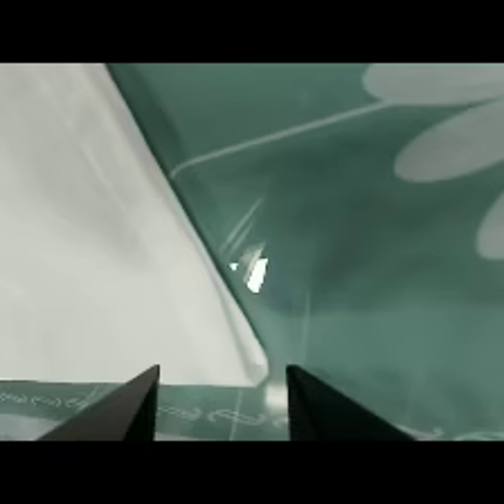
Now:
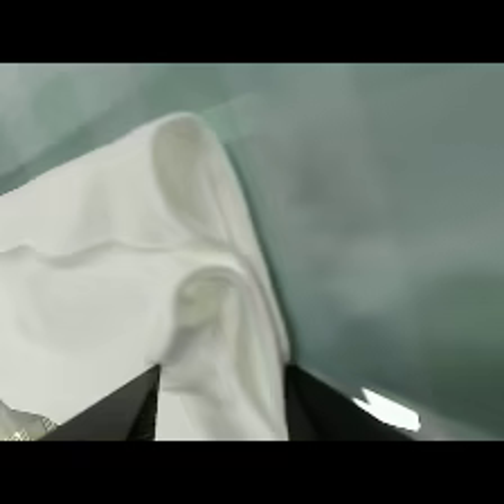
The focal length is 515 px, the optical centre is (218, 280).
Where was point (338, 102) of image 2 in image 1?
out of view
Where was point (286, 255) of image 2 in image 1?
out of view
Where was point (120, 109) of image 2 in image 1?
out of view
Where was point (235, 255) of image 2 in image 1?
out of view
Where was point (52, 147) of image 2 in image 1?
out of view
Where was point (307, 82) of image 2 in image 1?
out of view
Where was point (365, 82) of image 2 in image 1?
out of view
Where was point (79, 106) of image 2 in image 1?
out of view
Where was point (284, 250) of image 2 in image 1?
out of view
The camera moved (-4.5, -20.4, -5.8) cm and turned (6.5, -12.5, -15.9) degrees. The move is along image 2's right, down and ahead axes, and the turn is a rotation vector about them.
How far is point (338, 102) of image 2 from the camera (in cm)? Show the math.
In image 1: out of view, so can't triangulate
Estimated depth ~ 12.9 cm
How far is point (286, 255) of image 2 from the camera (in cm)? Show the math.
In image 1: out of view, so can't triangulate
Estimated depth ~ 16.3 cm
